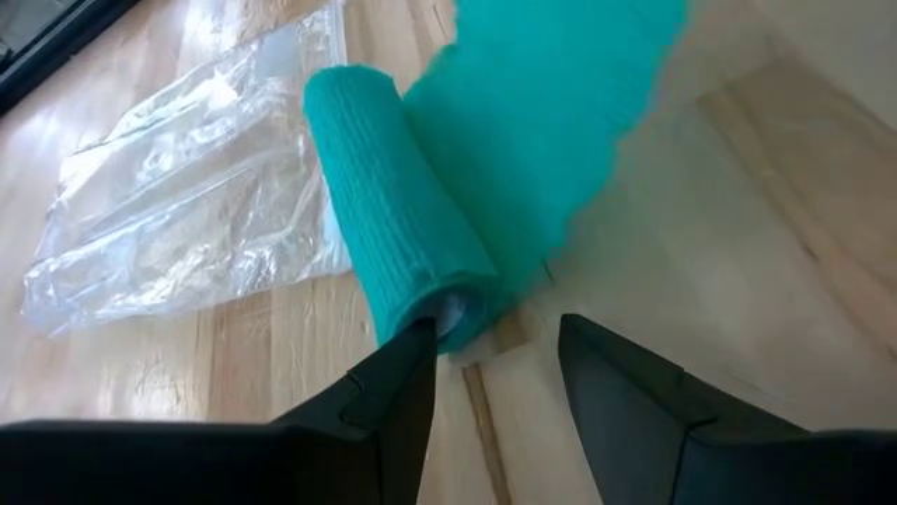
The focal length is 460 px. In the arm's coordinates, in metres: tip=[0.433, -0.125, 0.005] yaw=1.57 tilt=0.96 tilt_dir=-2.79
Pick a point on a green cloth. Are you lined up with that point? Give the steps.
Green cloth: at (466, 166)
Where the gripper would land if lowered straight down: (513, 352)
Error right in the image: about -0.009 m
Error up in the image: about 0.061 m
Image right, in the arm's axes = (cos(yaw), sin(yaw)) = (cos(1.57), sin(1.57)) = (0.001, 1.000)
Image up, in the arm's axes = (-sin(yaw), cos(yaw)) = (-1.000, 0.001)
Move = error right * image right + error up * image up = -0.009 * (0.001, 1.000) + 0.061 * (-1.000, 0.001) = (-0.061, -0.009) m
Goal = tip + move = (0.433, -0.125) + (-0.061, -0.009) = (0.372, -0.134) m
Length of the move = sqrt((-0.061)^2 + (-0.009)^2) = 0.062 m
Lined up (within 0.02 m)? 0.062 >= 0.02, so no
